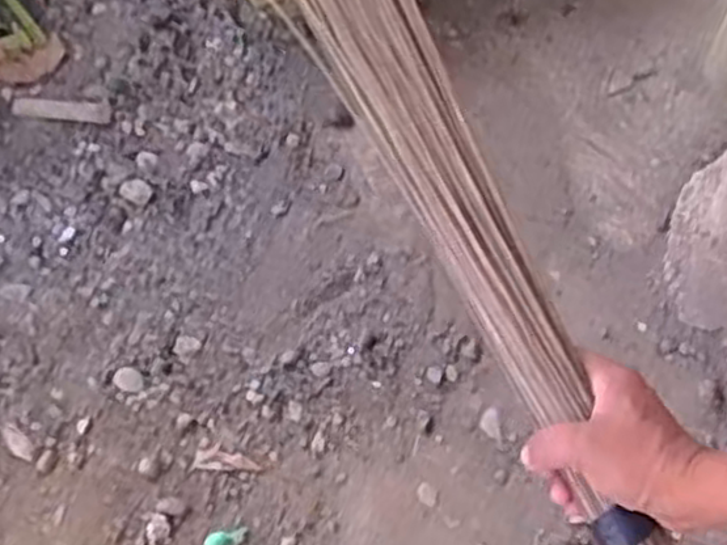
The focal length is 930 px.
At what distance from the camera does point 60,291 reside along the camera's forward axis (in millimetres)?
1259

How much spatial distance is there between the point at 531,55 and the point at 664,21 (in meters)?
0.213

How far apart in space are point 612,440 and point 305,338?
29.91 inches

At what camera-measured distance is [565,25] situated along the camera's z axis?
4.391 ft

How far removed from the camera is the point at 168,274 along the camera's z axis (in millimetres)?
1257

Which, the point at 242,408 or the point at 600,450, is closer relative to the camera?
the point at 600,450

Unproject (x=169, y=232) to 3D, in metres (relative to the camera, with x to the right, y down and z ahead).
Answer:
(-0.254, -0.054, 1.277)

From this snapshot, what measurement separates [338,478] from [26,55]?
0.743 m

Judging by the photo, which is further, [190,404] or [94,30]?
[94,30]

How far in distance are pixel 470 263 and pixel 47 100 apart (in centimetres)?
96.5

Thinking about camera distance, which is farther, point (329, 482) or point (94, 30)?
point (94, 30)

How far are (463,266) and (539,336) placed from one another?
0.207ft

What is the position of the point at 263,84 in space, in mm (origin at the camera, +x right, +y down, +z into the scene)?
(-137, -266, 1330)

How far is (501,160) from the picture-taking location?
4.173 feet

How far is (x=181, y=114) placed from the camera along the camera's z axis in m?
1.329

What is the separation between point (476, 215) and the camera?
538 millimetres

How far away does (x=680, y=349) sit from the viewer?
1.159 meters

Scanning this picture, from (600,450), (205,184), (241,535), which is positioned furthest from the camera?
(205,184)

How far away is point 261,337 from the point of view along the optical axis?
1.227 meters

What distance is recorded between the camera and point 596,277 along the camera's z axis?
120.2cm

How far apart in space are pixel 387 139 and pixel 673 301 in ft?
2.355

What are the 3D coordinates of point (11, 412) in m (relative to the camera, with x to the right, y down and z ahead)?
(-0.431, 0.171, 1.223)

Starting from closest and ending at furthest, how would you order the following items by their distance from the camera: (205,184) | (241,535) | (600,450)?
(600,450)
(241,535)
(205,184)
